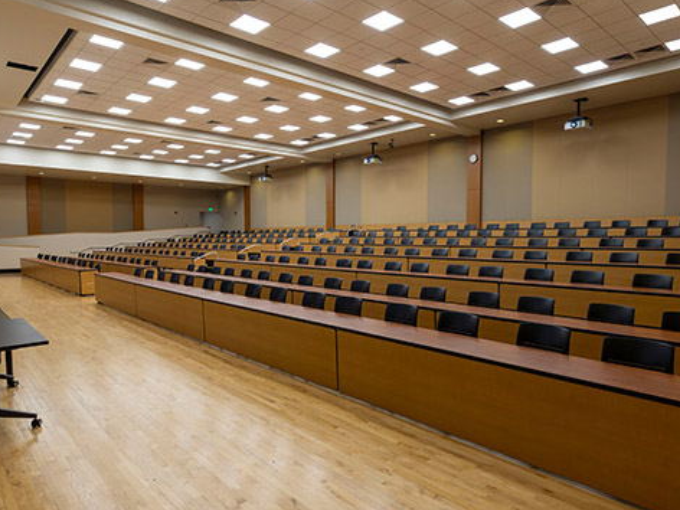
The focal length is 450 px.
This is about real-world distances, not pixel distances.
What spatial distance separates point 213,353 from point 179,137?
379 inches

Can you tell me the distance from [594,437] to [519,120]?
11.0 m

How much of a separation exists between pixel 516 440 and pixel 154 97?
9.93 meters

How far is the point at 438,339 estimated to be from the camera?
10.9ft

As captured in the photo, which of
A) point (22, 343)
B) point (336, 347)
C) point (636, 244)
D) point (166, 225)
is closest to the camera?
point (22, 343)

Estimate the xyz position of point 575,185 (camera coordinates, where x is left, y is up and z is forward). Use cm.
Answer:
(-584, 173, 1140)

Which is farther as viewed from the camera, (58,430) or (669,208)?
(669,208)

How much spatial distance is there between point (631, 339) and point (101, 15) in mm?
6825

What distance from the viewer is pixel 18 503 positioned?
89.5 inches

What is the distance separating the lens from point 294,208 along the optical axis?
62.7 ft

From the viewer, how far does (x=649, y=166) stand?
10.3 m

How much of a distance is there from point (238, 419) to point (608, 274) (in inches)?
192

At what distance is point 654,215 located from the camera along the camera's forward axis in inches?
404

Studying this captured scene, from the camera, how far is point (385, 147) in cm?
1497

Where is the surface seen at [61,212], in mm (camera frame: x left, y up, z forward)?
(11956, 1813, 18755)

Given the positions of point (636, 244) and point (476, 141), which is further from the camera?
point (476, 141)

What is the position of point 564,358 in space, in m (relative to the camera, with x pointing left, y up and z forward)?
(-1.40, -0.65, 2.84)

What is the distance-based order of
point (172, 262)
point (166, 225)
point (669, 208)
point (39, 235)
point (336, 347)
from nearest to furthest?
point (336, 347)
point (669, 208)
point (172, 262)
point (39, 235)
point (166, 225)

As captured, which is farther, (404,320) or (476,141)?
(476,141)

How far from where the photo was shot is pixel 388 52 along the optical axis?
299 inches

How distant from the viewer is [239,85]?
9.04 metres

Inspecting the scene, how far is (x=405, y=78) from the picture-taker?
8.92 meters

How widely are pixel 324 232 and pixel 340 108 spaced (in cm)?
605
